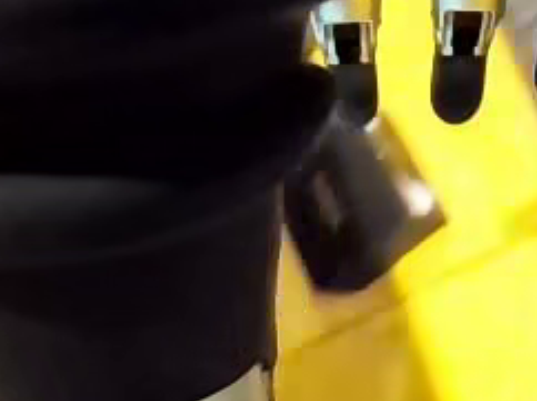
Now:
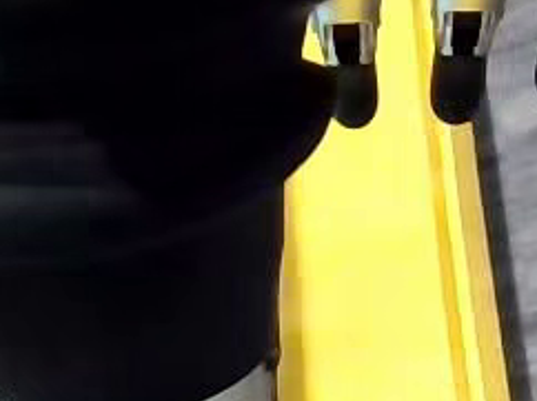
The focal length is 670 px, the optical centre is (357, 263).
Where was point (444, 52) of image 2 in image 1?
on the gripper
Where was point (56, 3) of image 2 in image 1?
on the gripper
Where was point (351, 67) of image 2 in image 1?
on the gripper
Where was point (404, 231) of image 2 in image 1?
out of view
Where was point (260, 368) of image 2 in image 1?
on the gripper
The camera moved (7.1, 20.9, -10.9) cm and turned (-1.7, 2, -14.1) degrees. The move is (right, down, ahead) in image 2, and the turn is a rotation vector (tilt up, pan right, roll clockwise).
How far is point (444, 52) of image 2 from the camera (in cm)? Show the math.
Match in image 1: it moves with the camera, so can't triangulate
Depth by eye ≈ 16.9 cm
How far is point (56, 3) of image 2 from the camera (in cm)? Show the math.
Match in image 1: it moves with the camera, so can't triangulate
Depth by eye ≈ 4.6 cm
